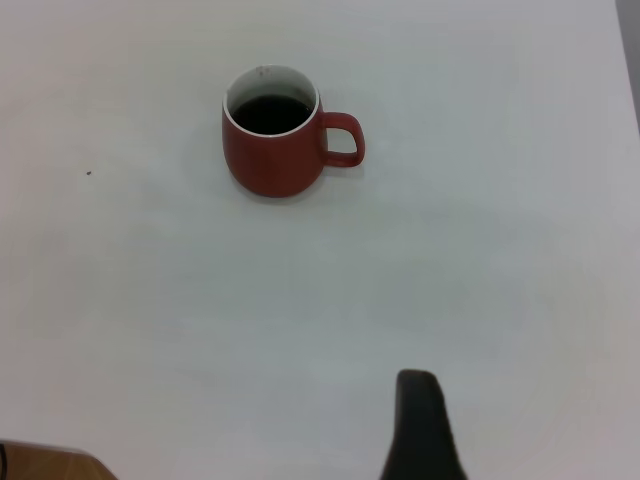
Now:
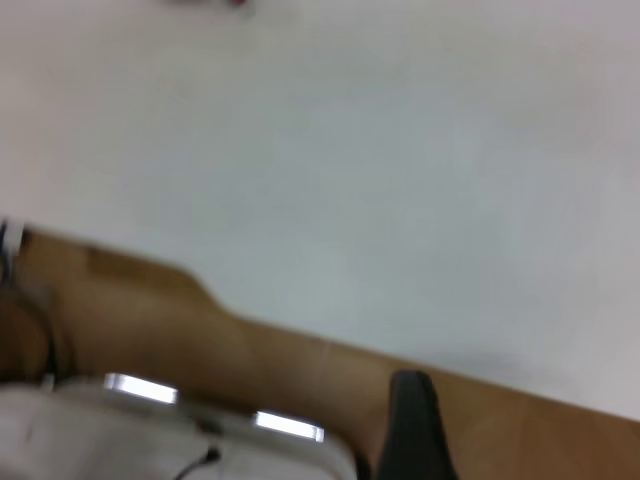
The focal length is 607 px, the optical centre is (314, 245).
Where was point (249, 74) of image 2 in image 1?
[138, 247]
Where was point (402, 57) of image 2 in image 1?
[281, 221]
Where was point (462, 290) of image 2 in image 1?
[367, 428]
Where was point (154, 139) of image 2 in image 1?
[39, 316]
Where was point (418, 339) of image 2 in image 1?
out of view
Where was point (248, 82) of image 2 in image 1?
[138, 254]
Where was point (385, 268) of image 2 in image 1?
[287, 416]
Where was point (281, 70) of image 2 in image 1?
[170, 241]
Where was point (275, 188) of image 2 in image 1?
[168, 349]
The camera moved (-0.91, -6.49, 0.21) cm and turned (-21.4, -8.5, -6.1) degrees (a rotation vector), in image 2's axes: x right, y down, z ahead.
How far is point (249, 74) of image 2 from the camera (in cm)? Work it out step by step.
Match in image 1: (138, 247)
Lens distortion: small
Corrected for the turn = (138, 247) rotated by (21.4, 8.5, 6.1) degrees = (237, -2)
Disparity in y = -2 - 74 = -76 px
Pixels from centre = -2 - 245 = -247 px
Depth = (focal length * move down - pixels from centre * move ahead) / disparity = (607 * (-6.49) - (-247) * 0.21) / (-76) = (-3939.43 - (-51.87)) / (-76) = -3887.56 / (-76) = 51.2 cm
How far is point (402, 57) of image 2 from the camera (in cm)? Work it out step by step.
Match in image 1: (281, 221)
Lens distortion: small
Corrected for the turn = (281, 221) rotated by (21.4, 8.5, 6.1) degrees = (389, -20)
Disparity in y = -20 - 57 = -77 px
Pixels from centre = -20 - 245 = -265 px
Depth = (focal length * move down - pixels from centre * move ahead) / disparity = (607 * (-6.49) - (-265) * 0.21) / (-77) = (-3939.43 - (-55.65)) / (-77) = -3883.78 / (-77) = 50.4 cm
